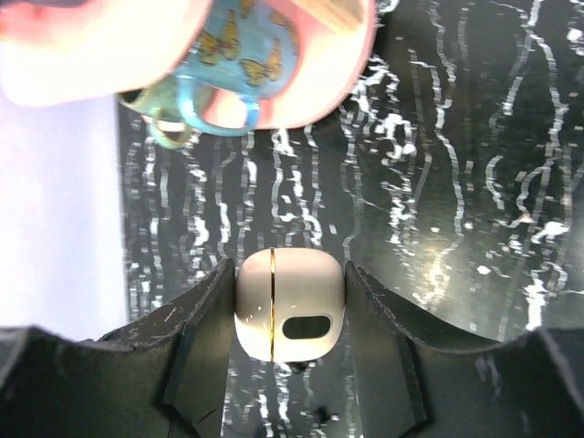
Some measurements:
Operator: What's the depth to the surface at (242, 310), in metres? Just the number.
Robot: 0.139
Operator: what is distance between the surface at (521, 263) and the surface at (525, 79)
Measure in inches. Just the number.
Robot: 5.3
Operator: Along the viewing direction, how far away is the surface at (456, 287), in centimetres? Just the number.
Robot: 29.3
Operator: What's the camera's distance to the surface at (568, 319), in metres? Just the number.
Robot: 0.247
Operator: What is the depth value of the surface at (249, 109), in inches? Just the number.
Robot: 13.7
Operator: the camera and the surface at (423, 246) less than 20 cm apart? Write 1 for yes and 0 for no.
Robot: 0
